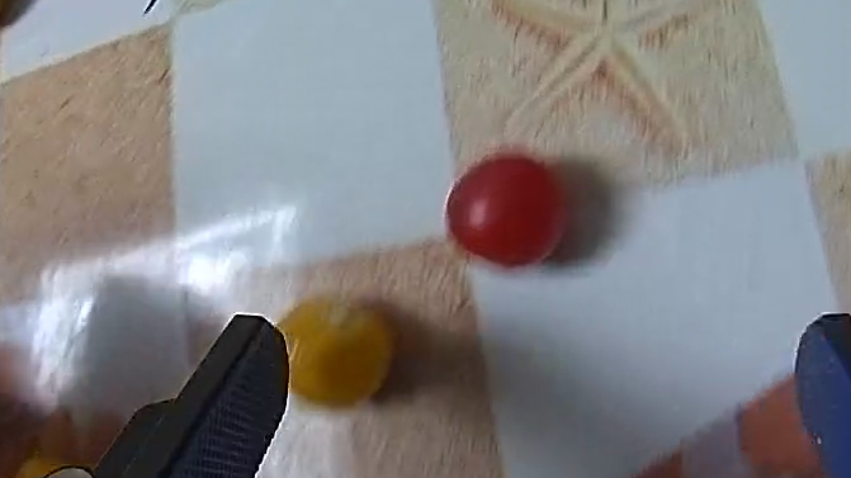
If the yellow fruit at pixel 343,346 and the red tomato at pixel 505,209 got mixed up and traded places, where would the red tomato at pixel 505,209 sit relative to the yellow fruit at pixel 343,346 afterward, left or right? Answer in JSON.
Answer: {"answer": "left"}
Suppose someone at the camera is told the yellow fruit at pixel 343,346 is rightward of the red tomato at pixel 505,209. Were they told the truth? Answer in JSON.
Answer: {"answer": "no"}
